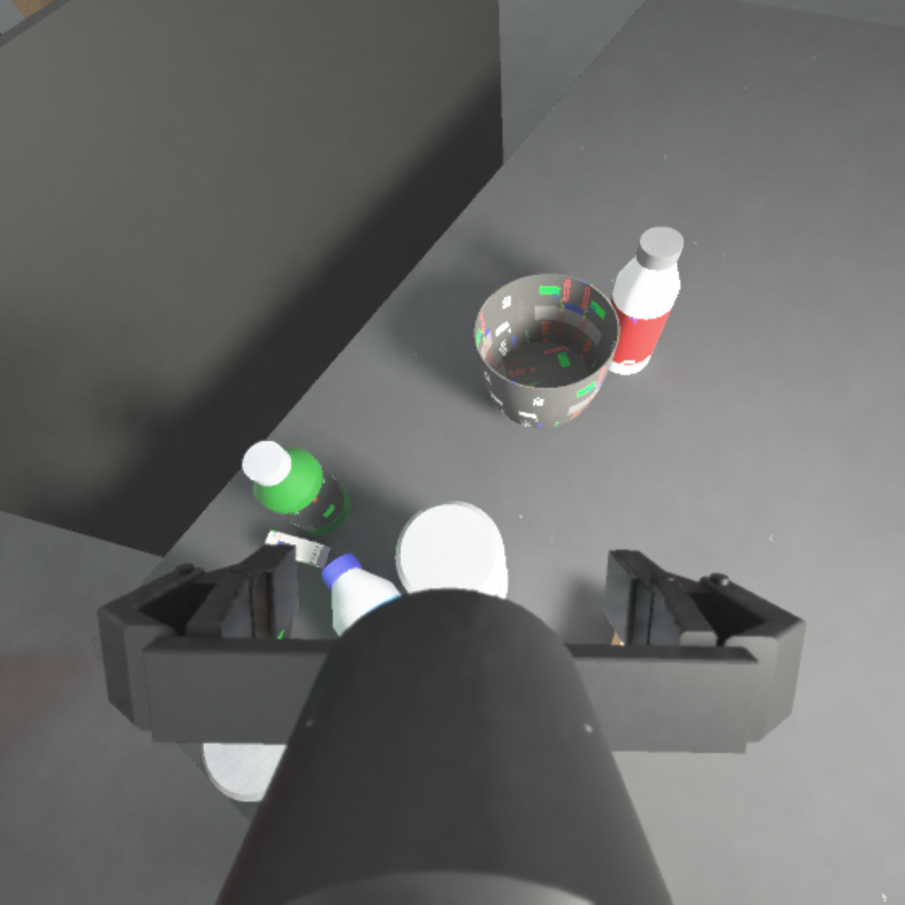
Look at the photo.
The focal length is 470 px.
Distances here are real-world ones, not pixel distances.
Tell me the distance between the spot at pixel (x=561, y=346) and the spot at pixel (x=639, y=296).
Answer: 113 mm
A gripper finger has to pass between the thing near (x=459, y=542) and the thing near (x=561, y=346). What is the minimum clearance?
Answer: 111 mm
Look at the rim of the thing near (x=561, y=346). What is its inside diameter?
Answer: 114 mm
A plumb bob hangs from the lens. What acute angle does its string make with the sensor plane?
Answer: 65 degrees
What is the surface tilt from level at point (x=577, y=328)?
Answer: 82 degrees
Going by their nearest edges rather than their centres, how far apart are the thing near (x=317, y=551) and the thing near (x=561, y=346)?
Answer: 196 mm
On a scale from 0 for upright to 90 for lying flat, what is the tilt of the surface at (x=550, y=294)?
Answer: 2 degrees
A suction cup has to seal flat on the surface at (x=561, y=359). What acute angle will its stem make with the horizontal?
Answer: 90 degrees
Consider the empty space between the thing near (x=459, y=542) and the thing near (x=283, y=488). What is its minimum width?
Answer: 93 mm
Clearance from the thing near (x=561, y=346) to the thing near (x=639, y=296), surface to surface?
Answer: 5 mm
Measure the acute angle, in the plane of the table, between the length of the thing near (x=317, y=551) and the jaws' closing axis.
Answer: 15 degrees
